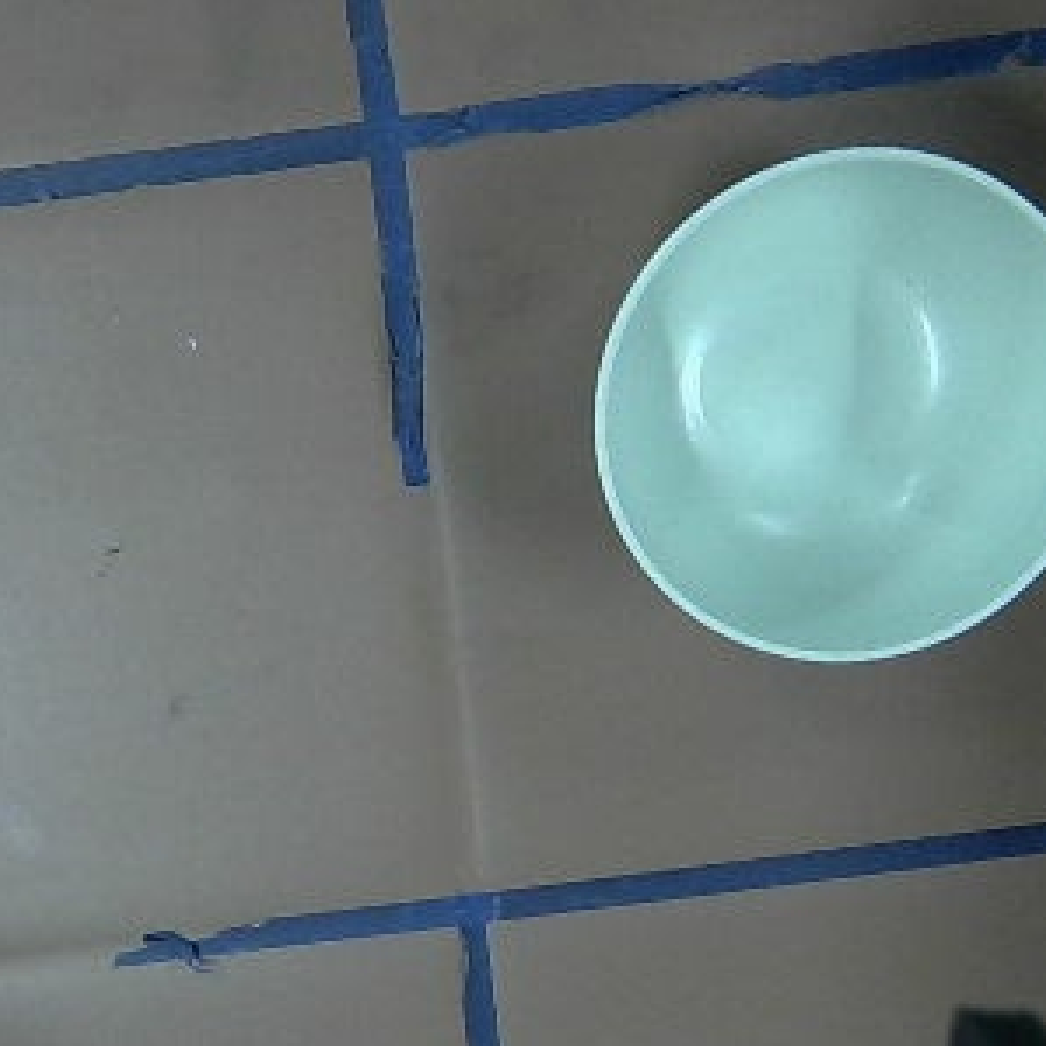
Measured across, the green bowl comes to 14 centimetres.
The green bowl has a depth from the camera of 47 centimetres.
